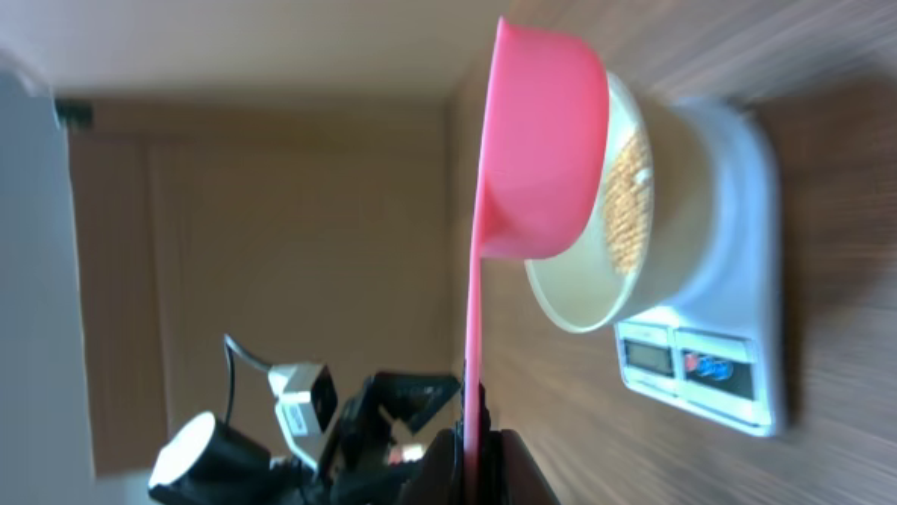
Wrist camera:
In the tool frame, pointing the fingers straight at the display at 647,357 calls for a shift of 5.2 inches right and 6.0 inches down.
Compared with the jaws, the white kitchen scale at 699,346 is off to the right.
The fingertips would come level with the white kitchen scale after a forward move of 8.3 inches.
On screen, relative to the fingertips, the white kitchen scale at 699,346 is higher.
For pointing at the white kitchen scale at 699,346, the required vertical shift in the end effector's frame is down.
